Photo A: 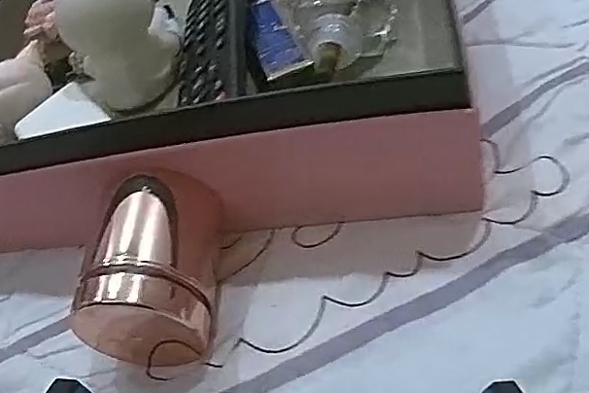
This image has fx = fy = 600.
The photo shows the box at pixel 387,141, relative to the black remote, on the right.
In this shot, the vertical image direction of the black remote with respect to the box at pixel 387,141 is up.
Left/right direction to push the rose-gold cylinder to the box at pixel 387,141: right.
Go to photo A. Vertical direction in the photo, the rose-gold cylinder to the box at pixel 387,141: up.
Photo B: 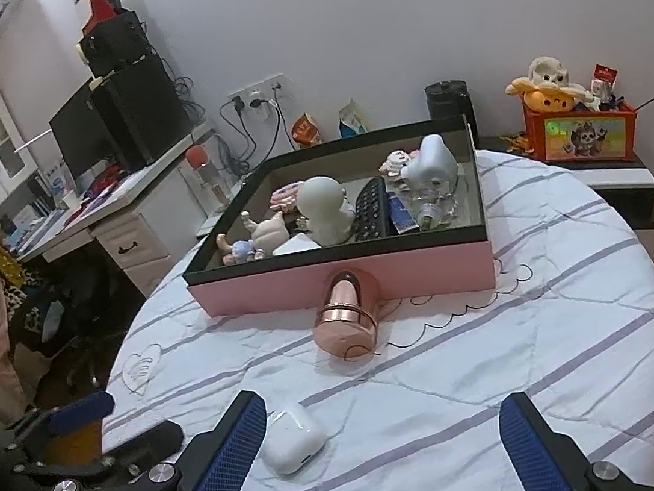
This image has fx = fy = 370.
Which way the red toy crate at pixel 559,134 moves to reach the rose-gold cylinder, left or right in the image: left.
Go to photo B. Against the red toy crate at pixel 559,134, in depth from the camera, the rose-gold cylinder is closer.
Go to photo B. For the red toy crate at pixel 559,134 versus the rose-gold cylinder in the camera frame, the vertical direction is up.
